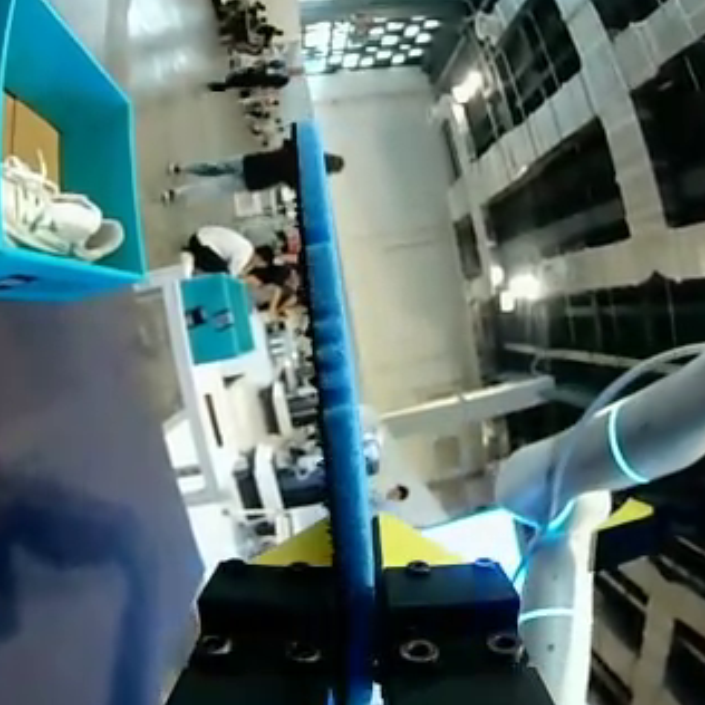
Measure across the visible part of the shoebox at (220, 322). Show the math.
Physical span ≈ 27.9 cm
Edge pixels: (213, 276), (226, 360)
Span in the image = √((226 − 213)² + (360 − 276)²) = 85 px
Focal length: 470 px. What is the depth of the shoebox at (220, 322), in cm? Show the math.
Distance from the camera = focal length × physical span / span in the image = 470 × 27.9 / 85 = 154.3 cm
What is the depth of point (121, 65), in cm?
287.1
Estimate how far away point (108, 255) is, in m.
0.628
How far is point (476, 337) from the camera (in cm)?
878.6
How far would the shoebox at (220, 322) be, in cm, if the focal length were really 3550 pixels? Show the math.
Distance from the camera = focal length × physical span / span in the image = 3550 × 27.9 / 85 = 1165.2 cm
